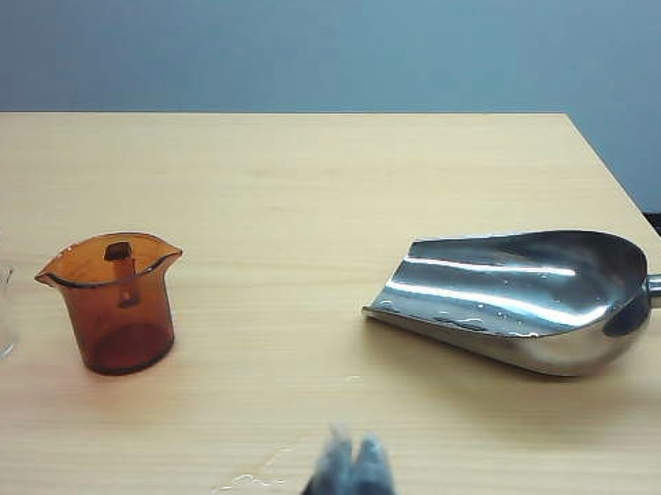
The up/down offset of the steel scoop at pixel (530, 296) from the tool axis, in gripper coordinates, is 175 millimeters down.
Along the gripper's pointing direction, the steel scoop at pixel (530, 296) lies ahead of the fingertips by 252 millimeters.
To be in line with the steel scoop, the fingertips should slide 78 millimeters to the right.
